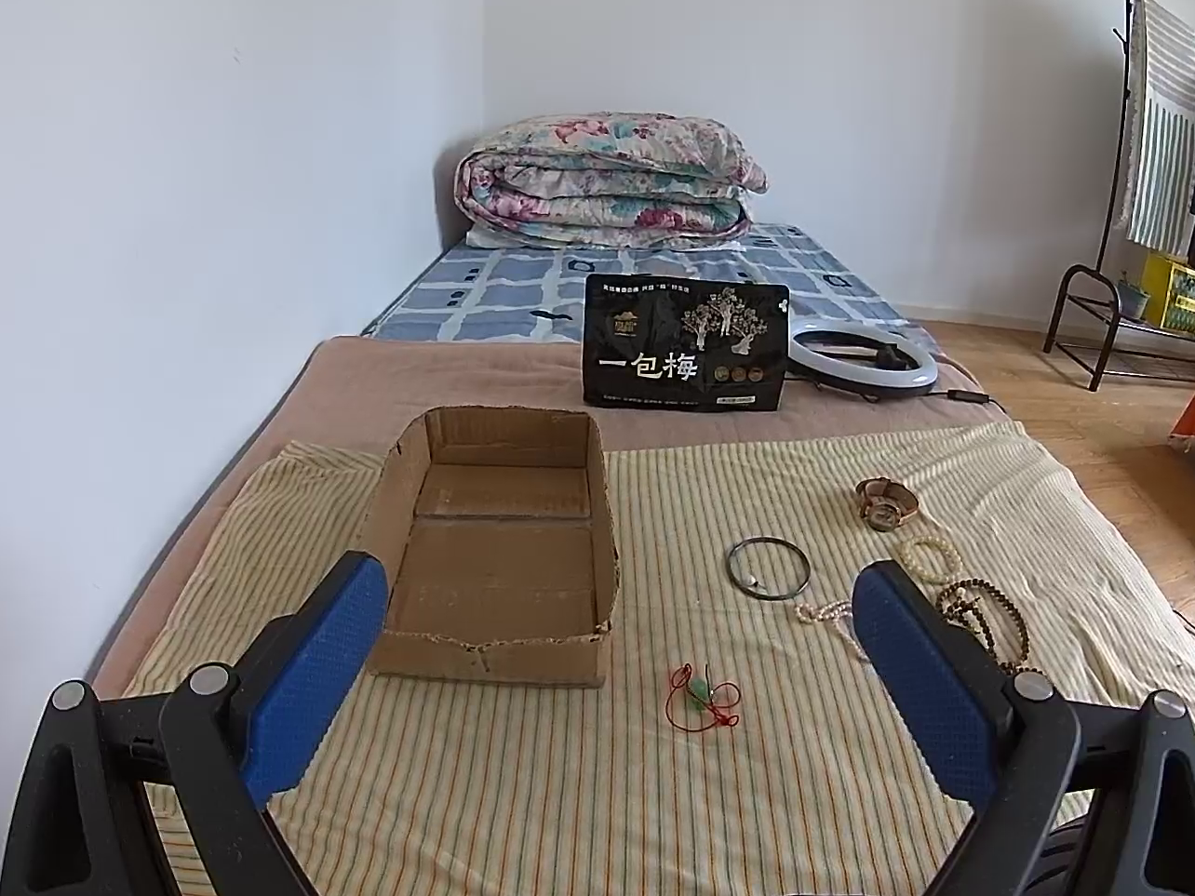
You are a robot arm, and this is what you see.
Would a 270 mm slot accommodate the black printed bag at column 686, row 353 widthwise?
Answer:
yes
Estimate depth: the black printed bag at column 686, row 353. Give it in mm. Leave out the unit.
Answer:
651
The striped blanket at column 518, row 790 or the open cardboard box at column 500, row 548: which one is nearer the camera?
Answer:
striped blanket
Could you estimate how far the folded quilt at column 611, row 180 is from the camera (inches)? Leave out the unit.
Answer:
51.2
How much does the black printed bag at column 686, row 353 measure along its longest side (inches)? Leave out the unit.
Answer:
9.4
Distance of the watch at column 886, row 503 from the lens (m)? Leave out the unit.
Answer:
0.481
